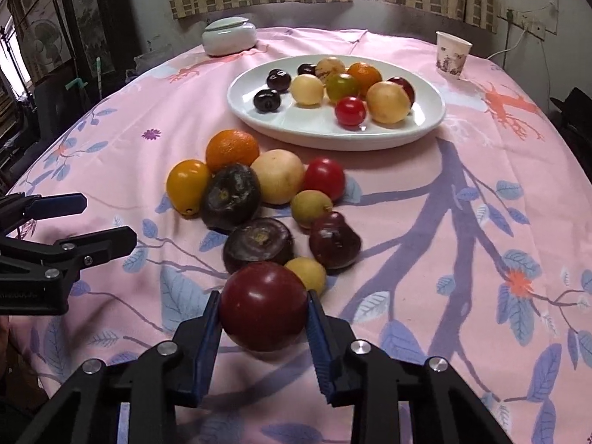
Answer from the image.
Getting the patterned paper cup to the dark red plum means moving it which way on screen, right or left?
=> Left
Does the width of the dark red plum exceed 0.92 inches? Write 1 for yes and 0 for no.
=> 1
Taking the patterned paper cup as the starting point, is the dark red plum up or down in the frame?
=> Down
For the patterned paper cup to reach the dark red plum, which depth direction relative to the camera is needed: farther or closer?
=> Closer
